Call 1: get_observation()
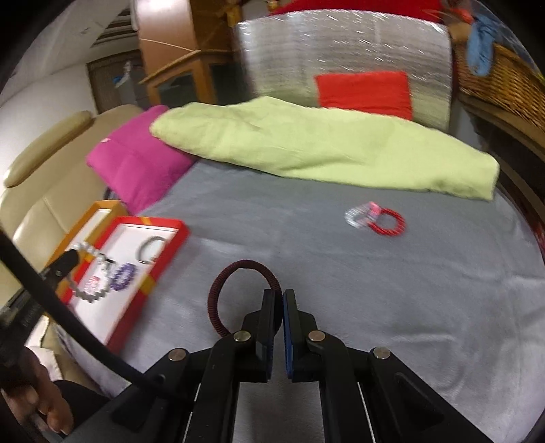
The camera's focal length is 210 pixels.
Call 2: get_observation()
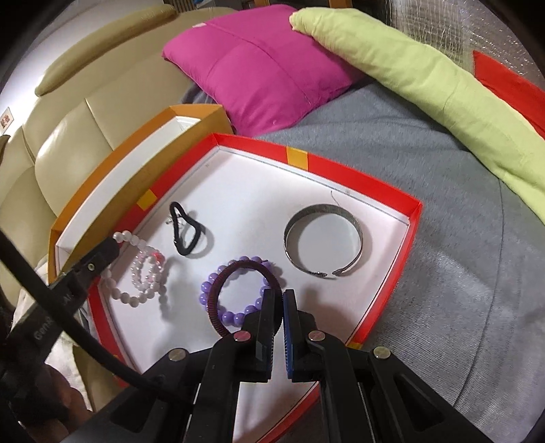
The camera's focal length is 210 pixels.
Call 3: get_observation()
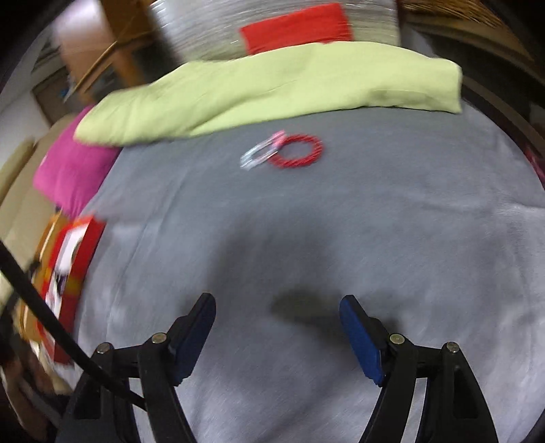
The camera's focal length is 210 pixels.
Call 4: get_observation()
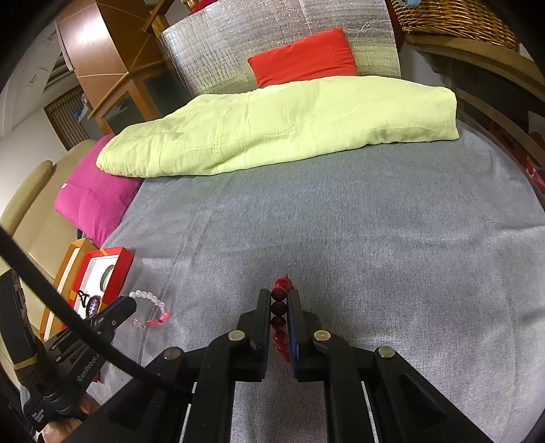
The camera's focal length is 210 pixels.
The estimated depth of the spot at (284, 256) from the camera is 9 inches.
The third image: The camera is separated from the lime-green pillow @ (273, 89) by 11 inches.
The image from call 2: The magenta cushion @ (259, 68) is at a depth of 10 inches.
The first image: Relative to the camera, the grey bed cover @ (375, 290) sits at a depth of 9 inches.
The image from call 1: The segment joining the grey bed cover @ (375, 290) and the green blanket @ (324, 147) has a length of 12 inches.
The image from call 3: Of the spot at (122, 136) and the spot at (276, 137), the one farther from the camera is the spot at (122, 136).
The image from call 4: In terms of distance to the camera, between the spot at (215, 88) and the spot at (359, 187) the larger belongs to the spot at (215, 88).
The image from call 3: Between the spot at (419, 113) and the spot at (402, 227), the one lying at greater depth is the spot at (419, 113).
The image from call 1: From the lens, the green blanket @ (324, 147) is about 16 inches away.
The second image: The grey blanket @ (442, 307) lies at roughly 5 inches from the camera.
